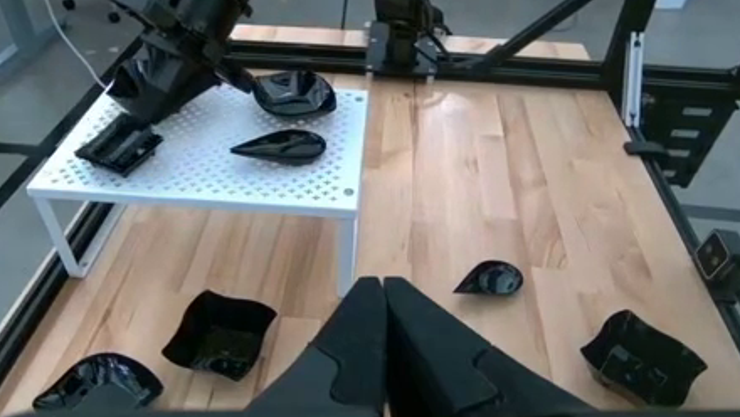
For the log: distance between the spot at pixel (283, 32) and the spot at pixel (12, 39) (inches)? Use a full sentence. The actual distance between the spot at pixel (283, 32) and the spot at pixel (12, 39) is close to 89.3 inches.
For the log: distance between the spot at pixel (14, 10) and the spot at pixel (259, 340) (inches)? Use a full sentence. The actual distance between the spot at pixel (14, 10) and the spot at pixel (259, 340) is close to 107.8 inches.
For the log: distance between the spot at pixel (623, 100) and the spot at pixel (133, 318) (inches)? Use a full sentence. The actual distance between the spot at pixel (623, 100) and the spot at pixel (133, 318) is close to 31.4 inches.
What's the distance to the spot at pixel (283, 32) from the camera position (inches)? Use a full sentence. Seen from the camera, the spot at pixel (283, 32) lies at a depth of 42.0 inches.
what is distance of the spot at pixel (374, 61) to the camera
Report lengths in inches. Use a full sentence. The camera is separated from the spot at pixel (374, 61) by 37.2 inches.
